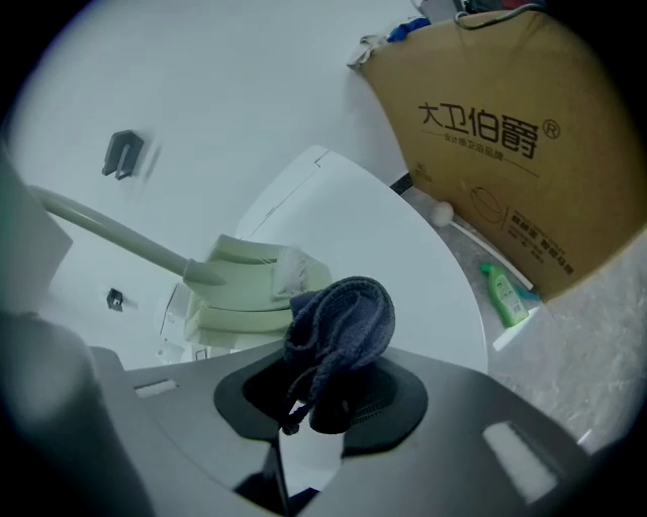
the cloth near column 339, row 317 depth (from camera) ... 8.5 cm.
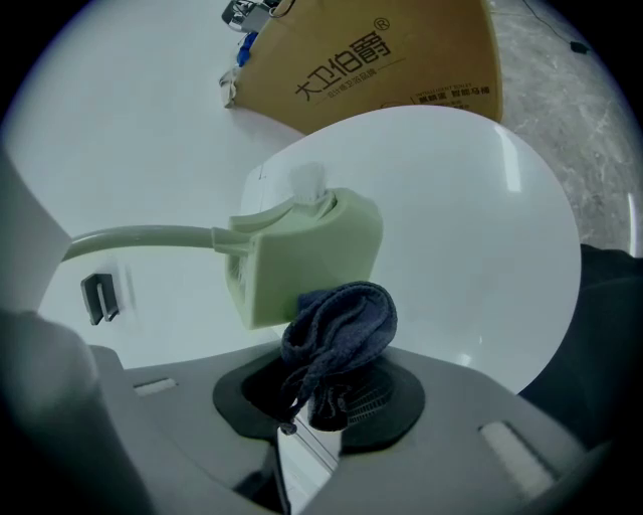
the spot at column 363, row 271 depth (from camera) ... 14.0 cm.
